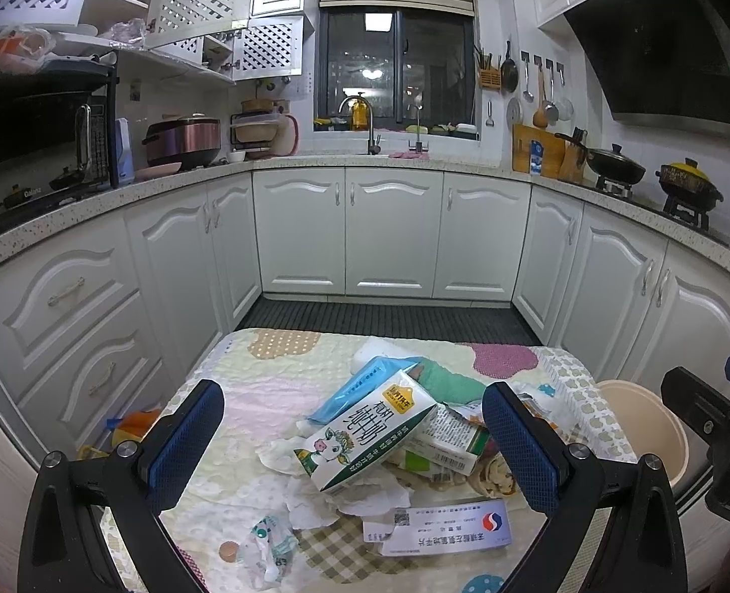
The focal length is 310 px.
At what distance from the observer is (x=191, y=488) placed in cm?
22.2

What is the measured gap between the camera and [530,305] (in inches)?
54.48

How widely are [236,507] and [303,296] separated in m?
1.459

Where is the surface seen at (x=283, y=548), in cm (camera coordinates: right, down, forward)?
(-6.0, 19.1, 17.1)

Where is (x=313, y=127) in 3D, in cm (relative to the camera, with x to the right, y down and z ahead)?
(-31.5, -107.8, 174.6)

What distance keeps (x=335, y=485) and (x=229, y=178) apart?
4.057 ft

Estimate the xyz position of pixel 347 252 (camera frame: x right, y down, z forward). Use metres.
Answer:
(-0.085, -0.220, 1.521)

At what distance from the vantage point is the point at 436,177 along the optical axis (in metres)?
1.338

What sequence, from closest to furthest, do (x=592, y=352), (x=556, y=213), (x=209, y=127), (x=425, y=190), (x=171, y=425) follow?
(x=171, y=425) < (x=592, y=352) < (x=209, y=127) < (x=556, y=213) < (x=425, y=190)

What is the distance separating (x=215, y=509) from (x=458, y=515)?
0.698 ft

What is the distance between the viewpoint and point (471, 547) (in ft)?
0.566

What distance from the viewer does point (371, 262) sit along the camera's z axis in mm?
1542

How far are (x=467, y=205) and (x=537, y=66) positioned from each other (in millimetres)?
1088

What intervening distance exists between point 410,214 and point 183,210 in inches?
39.03

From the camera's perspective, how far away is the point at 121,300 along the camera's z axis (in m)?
0.569

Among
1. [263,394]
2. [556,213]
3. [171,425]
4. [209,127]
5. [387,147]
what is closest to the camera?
[171,425]

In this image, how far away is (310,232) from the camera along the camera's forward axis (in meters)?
1.478

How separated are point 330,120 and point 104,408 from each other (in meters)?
1.888

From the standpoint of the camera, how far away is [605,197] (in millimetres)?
753

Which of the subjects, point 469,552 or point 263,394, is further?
point 263,394

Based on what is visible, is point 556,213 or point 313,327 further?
point 313,327

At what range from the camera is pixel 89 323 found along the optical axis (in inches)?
17.96

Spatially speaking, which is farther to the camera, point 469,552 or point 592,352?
point 592,352
